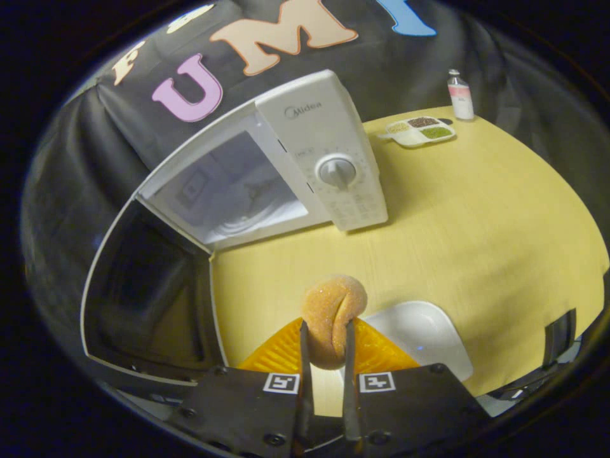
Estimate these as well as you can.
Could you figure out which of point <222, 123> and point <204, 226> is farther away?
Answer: point <204, 226>
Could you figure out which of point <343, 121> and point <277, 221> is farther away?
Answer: point <277, 221>
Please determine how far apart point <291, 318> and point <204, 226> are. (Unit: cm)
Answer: 28.3
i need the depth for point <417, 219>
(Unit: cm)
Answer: 27.8
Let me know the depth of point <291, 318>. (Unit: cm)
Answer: 27.0
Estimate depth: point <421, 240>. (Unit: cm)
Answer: 25.3
